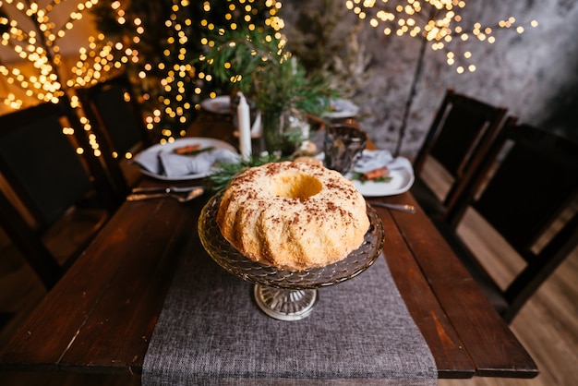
(1) I'd like to know the width of the white candle located at (244, 126).
Solution: 2.7cm.
(2) Depth-wise, which is further back, the gray linen table runner located at (283, 348) or the white dinner plate with food located at (172, 147)?
Solution: The white dinner plate with food.
(3) How long does the white dinner plate with food located at (172, 147) measure from end to end?
Solution: 25.3cm.
